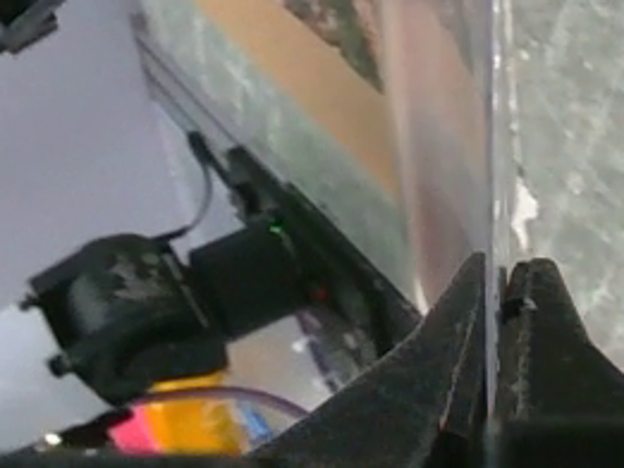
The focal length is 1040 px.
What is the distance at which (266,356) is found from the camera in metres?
0.81

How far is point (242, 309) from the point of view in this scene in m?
0.64

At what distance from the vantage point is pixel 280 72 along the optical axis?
1.903 feet

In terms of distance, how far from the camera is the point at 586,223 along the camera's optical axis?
1.162 ft

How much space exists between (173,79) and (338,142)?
324mm

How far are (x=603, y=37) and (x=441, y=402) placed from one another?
0.23 meters

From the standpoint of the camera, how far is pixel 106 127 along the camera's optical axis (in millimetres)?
912

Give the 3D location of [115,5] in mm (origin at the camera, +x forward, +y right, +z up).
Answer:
(862, -150, 181)

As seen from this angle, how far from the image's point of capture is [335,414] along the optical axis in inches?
3.60

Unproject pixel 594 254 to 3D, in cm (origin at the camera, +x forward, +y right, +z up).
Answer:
(35.8, 9.9, -0.8)

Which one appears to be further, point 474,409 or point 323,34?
point 323,34

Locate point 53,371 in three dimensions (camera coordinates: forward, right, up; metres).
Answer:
(0.603, -0.132, -0.071)

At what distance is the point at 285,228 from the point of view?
0.66m

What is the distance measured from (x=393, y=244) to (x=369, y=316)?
7.1 cm

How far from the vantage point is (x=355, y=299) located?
60.3cm

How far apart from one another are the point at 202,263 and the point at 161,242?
2.8 cm

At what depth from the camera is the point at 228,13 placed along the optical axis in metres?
0.62

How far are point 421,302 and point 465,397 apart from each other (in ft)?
1.44

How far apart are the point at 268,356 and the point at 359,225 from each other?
0.827 ft
